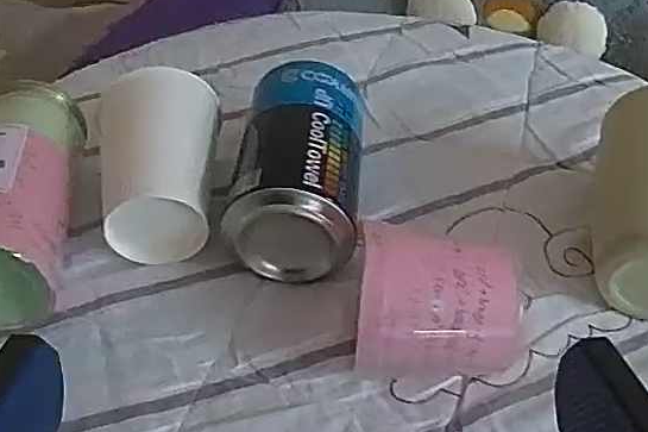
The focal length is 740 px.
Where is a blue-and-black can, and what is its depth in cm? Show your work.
Pixel: (290, 221)
Edge pixels: (235, 167), (358, 175)
Apparent size = √((358 - 235)² + (175 - 167)²) = 123 px
Actual size ≈ 5.8 cm
Depth = focal length · actual size / apparent size = 740 · 5.8 / 123 = 34.9 cm
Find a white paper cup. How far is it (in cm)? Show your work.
Pixel: (157, 114)
Edge pixels: (159, 66), (159, 263)
Apparent size = 263 - 66 = 197 px
Actual size ≈ 10.5 cm
Depth = focal length · actual size / apparent size = 740 · 10.5 / 197 = 39.4 cm
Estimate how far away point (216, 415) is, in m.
0.298
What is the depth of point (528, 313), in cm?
33.1
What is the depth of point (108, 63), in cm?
53.3
